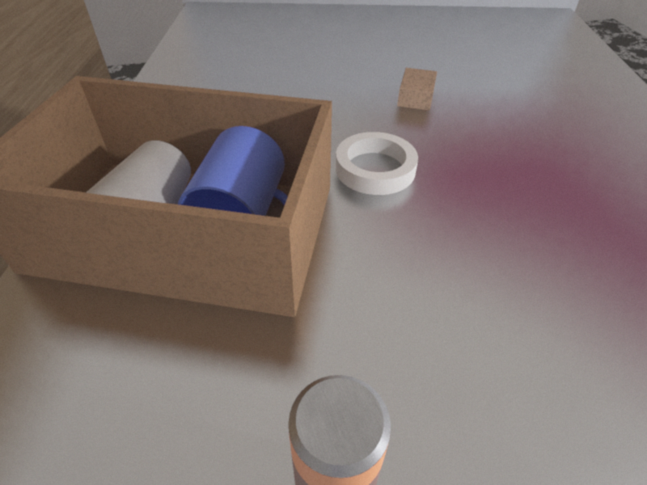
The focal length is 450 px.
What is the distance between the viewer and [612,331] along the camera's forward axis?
427 millimetres

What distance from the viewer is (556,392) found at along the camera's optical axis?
15.10 inches

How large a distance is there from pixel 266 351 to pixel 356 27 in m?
0.772

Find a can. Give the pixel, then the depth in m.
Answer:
[338, 432], 0.226 m

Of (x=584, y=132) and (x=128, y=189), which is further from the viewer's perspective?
(x=584, y=132)

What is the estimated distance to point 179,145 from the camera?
1.818 ft

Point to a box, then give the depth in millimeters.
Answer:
(416, 89), 690 millimeters

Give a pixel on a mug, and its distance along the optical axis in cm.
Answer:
(238, 174), 44.5 cm

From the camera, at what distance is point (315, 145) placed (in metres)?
0.426

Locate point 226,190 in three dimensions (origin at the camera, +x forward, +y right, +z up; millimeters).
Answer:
(426, -91, 49)

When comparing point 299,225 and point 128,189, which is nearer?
point 299,225

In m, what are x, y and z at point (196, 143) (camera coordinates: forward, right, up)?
(0.548, -0.154, 0.120)

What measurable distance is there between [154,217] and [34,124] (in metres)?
0.205

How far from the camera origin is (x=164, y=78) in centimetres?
77.4

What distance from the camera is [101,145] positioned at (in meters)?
0.569

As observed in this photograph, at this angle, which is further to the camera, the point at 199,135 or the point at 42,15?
the point at 42,15

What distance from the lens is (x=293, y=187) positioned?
38.3 cm

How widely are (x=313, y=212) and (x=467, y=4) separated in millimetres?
834

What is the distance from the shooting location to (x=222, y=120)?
20.38 inches

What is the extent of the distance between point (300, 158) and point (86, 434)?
34.8 centimetres
